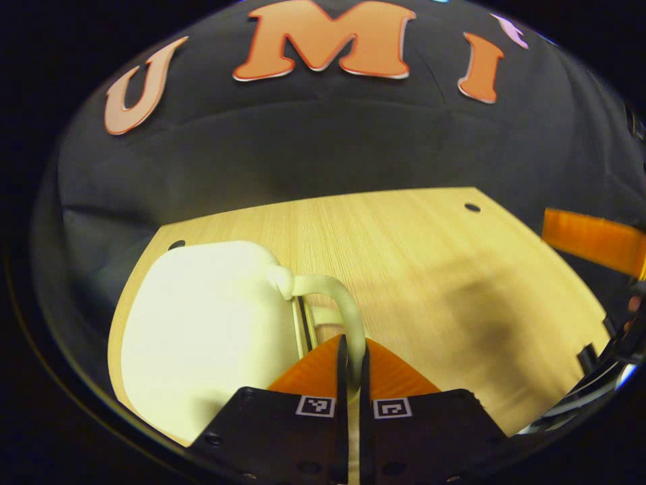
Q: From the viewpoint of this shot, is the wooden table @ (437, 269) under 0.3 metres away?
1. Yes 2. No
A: 2.
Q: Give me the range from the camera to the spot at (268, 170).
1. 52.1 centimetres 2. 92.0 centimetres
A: 1.
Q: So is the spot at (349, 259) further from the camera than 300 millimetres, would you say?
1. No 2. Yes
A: 2.
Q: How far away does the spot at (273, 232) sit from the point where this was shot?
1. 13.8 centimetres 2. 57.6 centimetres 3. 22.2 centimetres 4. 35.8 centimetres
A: 2.
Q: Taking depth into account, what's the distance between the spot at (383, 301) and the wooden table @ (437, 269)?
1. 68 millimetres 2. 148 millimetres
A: 2.
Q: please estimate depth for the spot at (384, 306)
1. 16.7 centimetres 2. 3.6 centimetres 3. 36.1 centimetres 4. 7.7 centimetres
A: 3.
